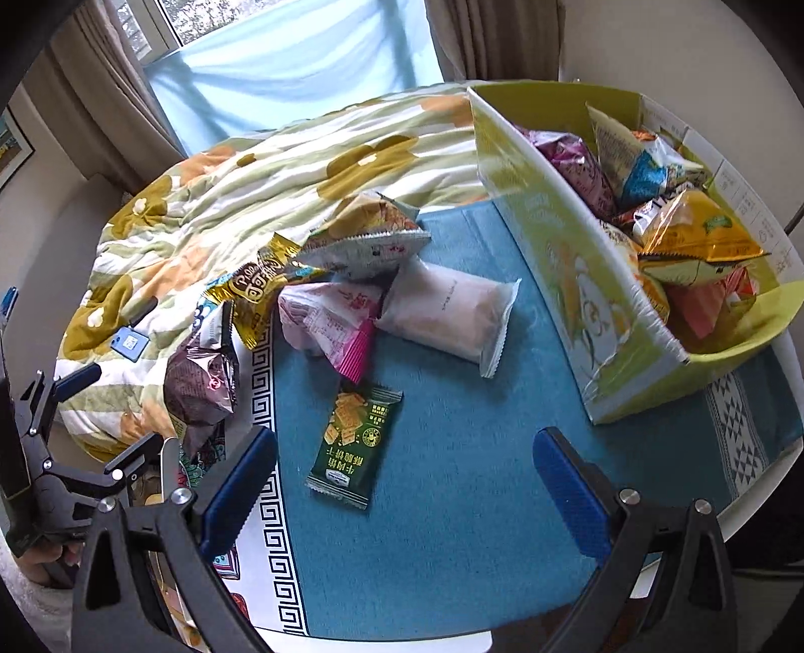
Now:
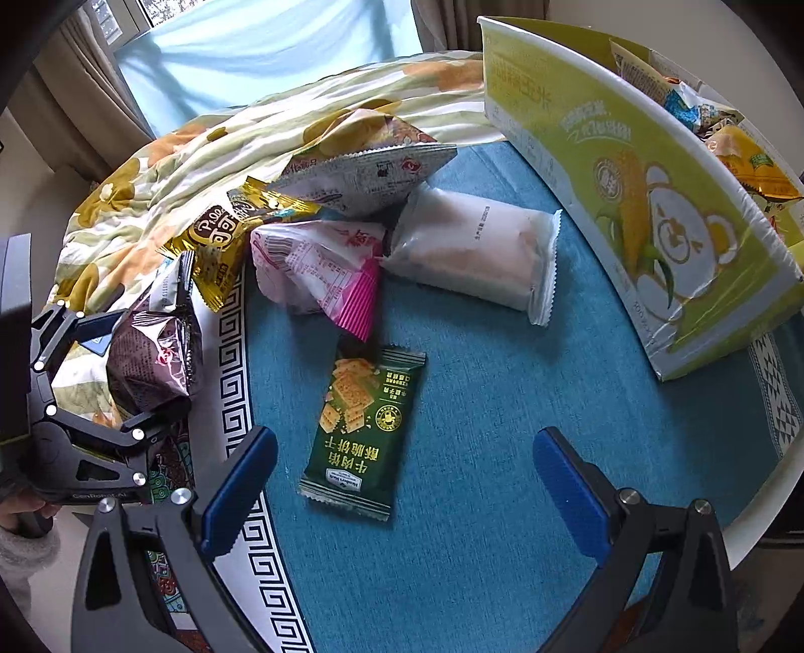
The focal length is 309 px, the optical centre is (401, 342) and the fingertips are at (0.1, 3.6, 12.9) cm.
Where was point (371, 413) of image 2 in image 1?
[359, 433]
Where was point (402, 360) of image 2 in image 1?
[385, 396]
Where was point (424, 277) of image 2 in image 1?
[405, 335]
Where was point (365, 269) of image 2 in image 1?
[361, 329]
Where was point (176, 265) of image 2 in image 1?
[219, 311]
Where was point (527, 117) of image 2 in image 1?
[504, 189]
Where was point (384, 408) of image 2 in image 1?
[369, 430]
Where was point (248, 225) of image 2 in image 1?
[276, 283]
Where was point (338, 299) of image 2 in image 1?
[340, 352]
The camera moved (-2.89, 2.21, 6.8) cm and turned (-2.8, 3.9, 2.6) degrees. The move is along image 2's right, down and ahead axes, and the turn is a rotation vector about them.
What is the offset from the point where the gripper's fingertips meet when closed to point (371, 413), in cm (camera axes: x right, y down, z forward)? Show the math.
Match in image 1: (359, 433)
Lens distortion: small
With the camera's turn undone = (359, 433) rotated by (2.8, -3.9, -2.6) degrees = (342, 420)
Disparity in x = 342 − 371 = -29 px
Pixels from centre = 342 − 401 = -59 px
Depth = (focal length × move right − pixels from centre × move ahead) / disparity = (309 × (-2.89) − (-59) × 6.8) / (-29) = (-893.01 − (-401.2)) / (-29) = -491.81 / (-29) = 17.0 cm
Right of the camera = (x − centre x) × depth / focal length = (371 − 401) × 17.0 / 309 = -1.7 cm
Down from the camera = (y − centre y) × depth / focal length = (413 − 342) × 17.0 / 309 = 3.9 cm
Offset = (right, down, depth) − fingertips = (-1.7, 3.9, 17.0) − (0.1, 3.6, 12.9) = (-1.8, 0.3, 4.1) cm
If I closed now, would that point be between the fingertips? no
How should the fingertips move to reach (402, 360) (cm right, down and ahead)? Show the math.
Match in image 1: (385, 396)
Lens distortion: small
With the camera's turn undone = (385, 396) rotated by (2.8, -3.9, -2.6) degrees = (366, 382)
Disparity in x = 366 − 402 = -36 px
Pixels from centre = 366 − 401 = -35 px
Depth = (focal length × move right − pixels from centre × move ahead) / disparity = (309 × (-2.89) − (-35) × 6.8) / (-36) = (-893.01 − (-238)) / (-36) = -655.01 / (-36) = 18.2 cm
Right of the camera = (x − centre x) × depth / focal length = (402 − 401) × 18.2 / 309 = 0.1 cm
Down from the camera = (y − centre y) × depth / focal length = (360 − 342) × 18.2 / 309 = 1.1 cm
Offset = (right, down, depth) − fingertips = (0.1, 1.1, 18.2) − (0.1, 3.6, 12.9) = (0.0, -2.5, 5.3) cm
If I closed now, would that point be between the fingertips? no
